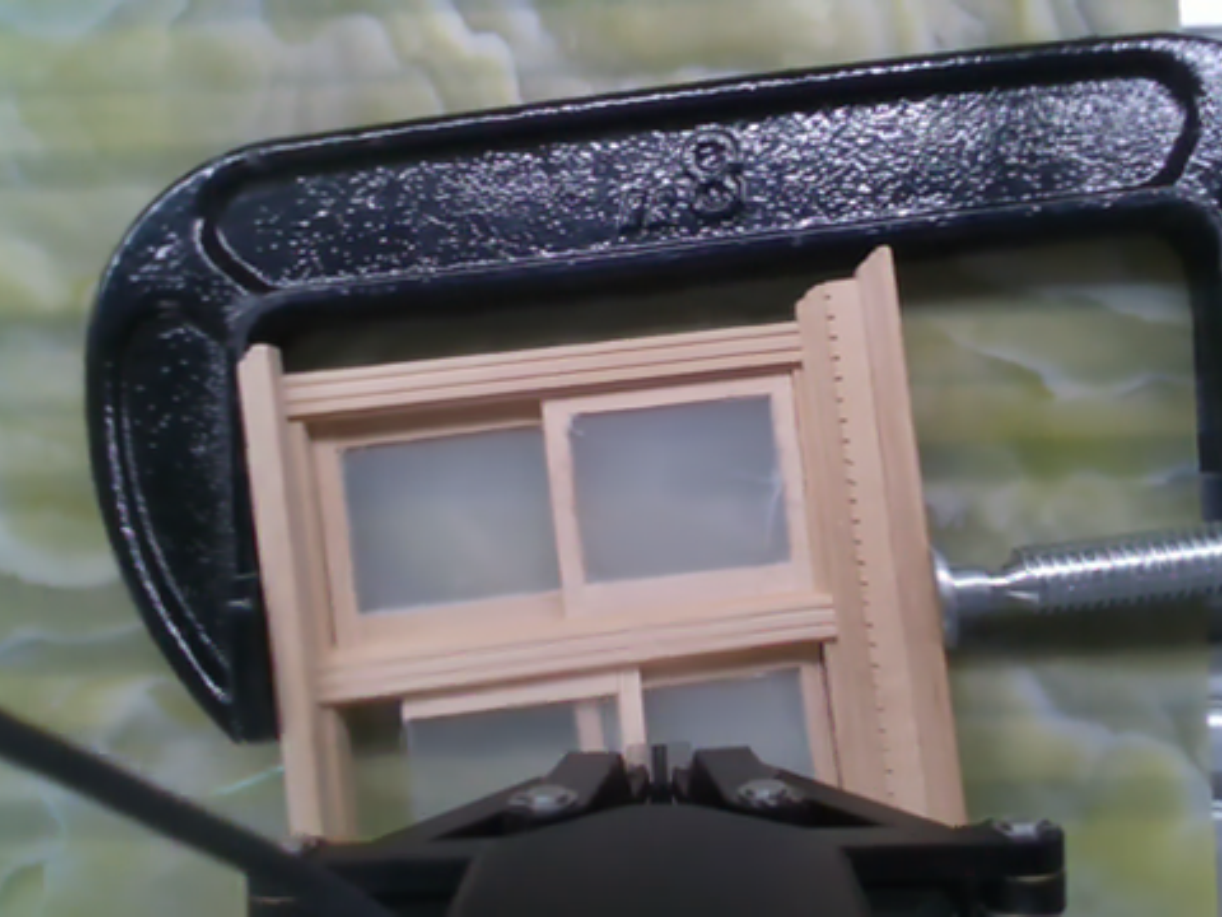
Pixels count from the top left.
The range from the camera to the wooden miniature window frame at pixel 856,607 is 10.1 in.
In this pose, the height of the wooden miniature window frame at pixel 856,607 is 1.3 in.
